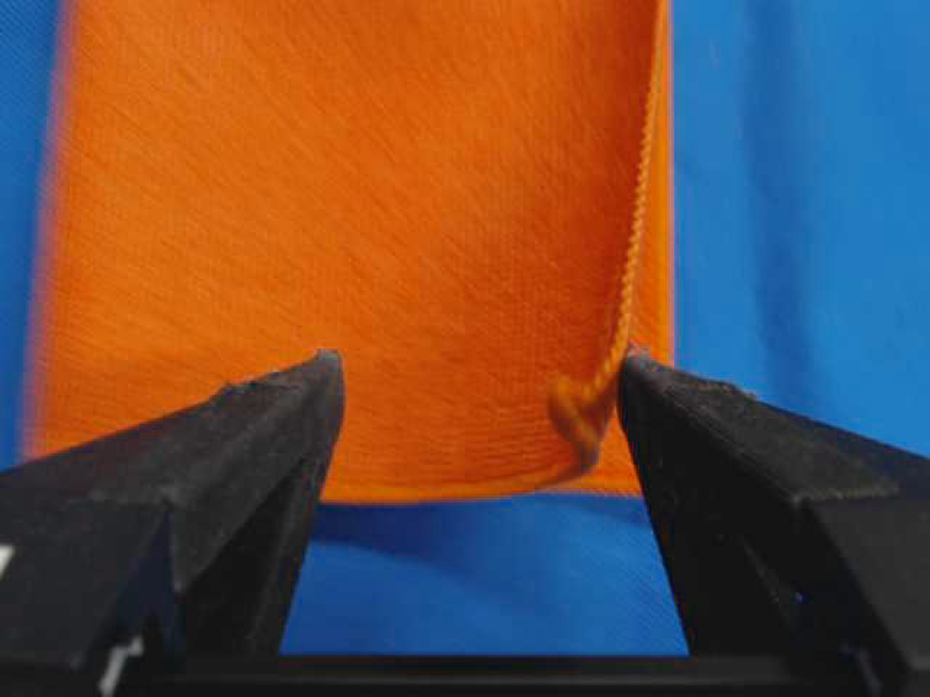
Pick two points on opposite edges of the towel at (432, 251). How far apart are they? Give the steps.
Actual span ≈ 14.3 cm
Edge pixels: (47, 251), (670, 251)
Span in the image = 670 − 47 = 623 px
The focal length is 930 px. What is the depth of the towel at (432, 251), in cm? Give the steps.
Depth = focal length × actual span ÷ span in the image = 930 × 14.3 ÷ 623 = 21.3 cm
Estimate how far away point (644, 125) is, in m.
0.211
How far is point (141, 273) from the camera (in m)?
0.208
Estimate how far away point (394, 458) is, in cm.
20.0
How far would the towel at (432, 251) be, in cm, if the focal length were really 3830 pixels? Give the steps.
Depth = focal length × actual span ÷ span in the image = 3830 × 14.3 ÷ 623 = 87.9 cm
